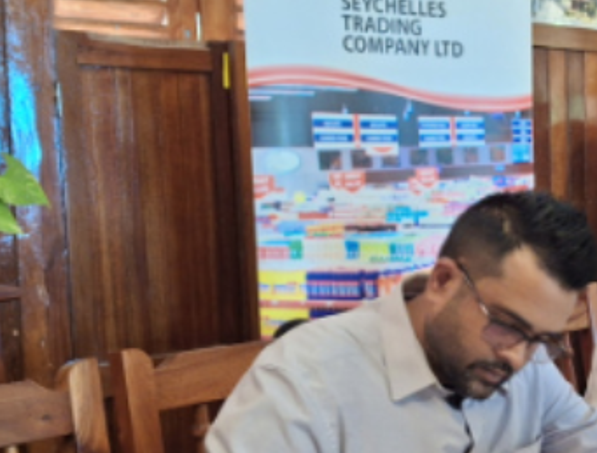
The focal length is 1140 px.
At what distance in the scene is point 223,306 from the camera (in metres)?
3.03

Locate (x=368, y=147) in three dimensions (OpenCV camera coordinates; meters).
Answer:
(0.18, -0.20, 2.98)

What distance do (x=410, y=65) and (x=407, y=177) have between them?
0.97ft

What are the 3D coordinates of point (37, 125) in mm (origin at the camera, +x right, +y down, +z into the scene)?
(-596, -230, 2711)

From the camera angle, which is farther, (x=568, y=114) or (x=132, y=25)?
(x=568, y=114)

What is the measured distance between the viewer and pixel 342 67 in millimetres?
2927

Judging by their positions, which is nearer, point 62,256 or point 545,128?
point 62,256

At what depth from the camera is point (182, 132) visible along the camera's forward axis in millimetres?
2973

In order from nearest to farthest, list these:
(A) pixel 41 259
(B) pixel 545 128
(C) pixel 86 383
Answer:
(C) pixel 86 383
(A) pixel 41 259
(B) pixel 545 128

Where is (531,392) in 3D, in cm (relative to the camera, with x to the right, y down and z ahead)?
(32, 23, 152)

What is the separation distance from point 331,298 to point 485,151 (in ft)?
2.27

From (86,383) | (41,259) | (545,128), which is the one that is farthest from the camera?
(545,128)

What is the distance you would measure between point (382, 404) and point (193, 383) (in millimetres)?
283

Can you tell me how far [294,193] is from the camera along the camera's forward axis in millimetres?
2846

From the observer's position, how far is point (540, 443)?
5.13 ft

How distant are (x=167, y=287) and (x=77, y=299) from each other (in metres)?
0.25

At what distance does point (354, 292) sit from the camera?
116 inches

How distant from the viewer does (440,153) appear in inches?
124

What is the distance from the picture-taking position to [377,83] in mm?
2997

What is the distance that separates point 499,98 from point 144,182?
107cm

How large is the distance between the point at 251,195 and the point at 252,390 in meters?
1.61

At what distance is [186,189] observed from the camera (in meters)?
2.97
